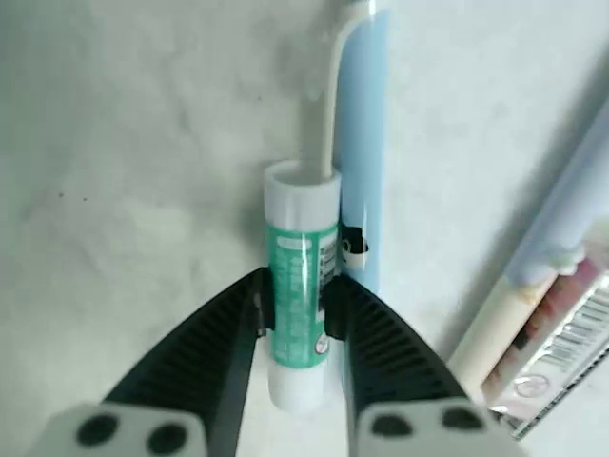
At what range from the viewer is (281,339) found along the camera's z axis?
0.14 metres

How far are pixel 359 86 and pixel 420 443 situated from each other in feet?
0.28

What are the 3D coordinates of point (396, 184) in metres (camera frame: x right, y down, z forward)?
(0.030, -0.012, 0.132)

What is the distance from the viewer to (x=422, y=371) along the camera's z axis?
0.09 metres

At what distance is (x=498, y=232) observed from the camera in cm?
13.8

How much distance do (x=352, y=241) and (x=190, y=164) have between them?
0.06 meters

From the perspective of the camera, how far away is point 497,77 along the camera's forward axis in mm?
114

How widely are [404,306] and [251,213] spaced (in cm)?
6.5

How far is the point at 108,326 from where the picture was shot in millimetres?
169

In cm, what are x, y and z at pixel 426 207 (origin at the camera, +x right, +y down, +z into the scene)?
(4.0, -0.5, 13.6)

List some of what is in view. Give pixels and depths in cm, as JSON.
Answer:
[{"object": "pen", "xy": [362, 133], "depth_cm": 12.1}, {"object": "glue stick", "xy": [300, 285], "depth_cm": 12.6}]

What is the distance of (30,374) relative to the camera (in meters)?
0.19

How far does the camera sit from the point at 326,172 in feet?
0.41

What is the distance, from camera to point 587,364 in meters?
0.14

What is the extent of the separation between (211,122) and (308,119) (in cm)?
2.8
